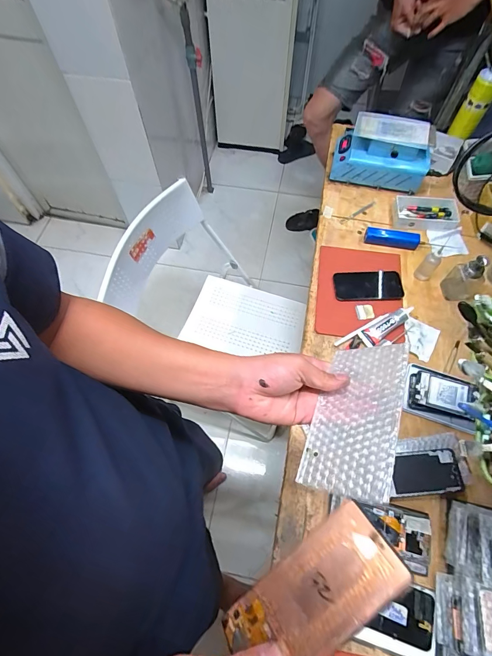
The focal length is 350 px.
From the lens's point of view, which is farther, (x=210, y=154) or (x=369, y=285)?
(x=210, y=154)

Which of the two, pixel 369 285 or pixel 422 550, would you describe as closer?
pixel 422 550

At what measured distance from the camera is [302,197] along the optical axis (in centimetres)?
182.2

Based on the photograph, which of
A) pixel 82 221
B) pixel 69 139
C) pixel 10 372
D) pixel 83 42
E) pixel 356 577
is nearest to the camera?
pixel 10 372

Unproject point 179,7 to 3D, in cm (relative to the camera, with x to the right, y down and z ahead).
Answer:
(-20.7, -100.0, 108.5)

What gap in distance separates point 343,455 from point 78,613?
0.803 ft

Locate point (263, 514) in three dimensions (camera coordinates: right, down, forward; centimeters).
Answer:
(6.4, 66.5, 123.6)

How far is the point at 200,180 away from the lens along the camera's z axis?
183.1cm

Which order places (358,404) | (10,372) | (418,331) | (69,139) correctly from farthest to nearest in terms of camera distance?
(69,139)
(418,331)
(358,404)
(10,372)

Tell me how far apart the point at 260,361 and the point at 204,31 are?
6.010 ft

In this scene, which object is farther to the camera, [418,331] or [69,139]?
[69,139]

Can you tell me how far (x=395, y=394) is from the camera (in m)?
0.35

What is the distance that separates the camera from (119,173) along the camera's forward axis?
1.39 meters

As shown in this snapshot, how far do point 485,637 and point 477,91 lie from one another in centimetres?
107.8

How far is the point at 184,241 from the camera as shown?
1.66 metres

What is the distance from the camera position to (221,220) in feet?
5.65

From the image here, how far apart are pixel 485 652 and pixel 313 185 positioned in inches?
71.47

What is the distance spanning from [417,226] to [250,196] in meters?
1.16

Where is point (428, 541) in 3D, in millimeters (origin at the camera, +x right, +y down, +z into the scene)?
(308, 360, 583)

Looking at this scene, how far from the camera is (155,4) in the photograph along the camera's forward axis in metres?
1.03

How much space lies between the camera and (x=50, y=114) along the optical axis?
1186 mm

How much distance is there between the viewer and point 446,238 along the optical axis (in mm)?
859

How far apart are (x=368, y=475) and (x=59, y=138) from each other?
1504 mm
